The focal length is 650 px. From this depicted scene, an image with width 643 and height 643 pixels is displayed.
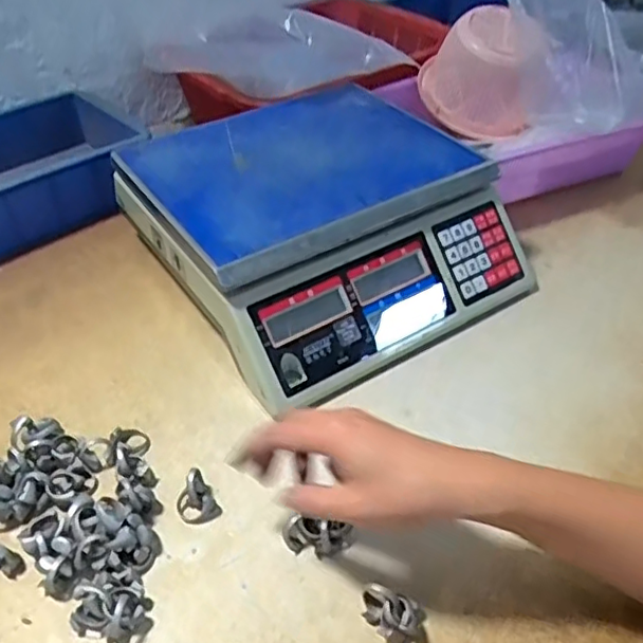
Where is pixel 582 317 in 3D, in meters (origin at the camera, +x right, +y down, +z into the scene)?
(0.231, -0.003, 0.571)

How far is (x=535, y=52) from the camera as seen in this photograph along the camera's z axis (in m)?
0.655

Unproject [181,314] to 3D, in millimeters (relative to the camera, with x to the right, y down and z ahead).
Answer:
(-125, -6, 578)

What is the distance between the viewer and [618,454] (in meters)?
0.465

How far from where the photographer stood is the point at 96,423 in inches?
19.50

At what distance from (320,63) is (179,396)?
0.410 m

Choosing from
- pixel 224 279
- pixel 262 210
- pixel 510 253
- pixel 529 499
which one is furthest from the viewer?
pixel 510 253

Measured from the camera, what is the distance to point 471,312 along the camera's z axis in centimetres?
56.8

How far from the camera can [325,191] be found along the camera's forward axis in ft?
1.820

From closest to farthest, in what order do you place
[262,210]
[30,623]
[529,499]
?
[529,499]
[30,623]
[262,210]

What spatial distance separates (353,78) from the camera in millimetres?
719

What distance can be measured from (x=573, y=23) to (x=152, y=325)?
51.0 cm

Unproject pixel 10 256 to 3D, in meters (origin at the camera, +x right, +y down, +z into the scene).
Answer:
(-0.318, -0.066, 0.659)

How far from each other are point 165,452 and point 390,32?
0.724m

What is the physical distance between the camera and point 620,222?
2.253 feet

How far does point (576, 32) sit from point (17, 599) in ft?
2.274

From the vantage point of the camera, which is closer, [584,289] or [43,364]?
[43,364]

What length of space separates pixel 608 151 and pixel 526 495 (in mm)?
513

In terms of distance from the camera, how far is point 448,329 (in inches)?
22.05

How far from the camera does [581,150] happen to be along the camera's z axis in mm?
660

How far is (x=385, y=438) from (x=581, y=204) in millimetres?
488
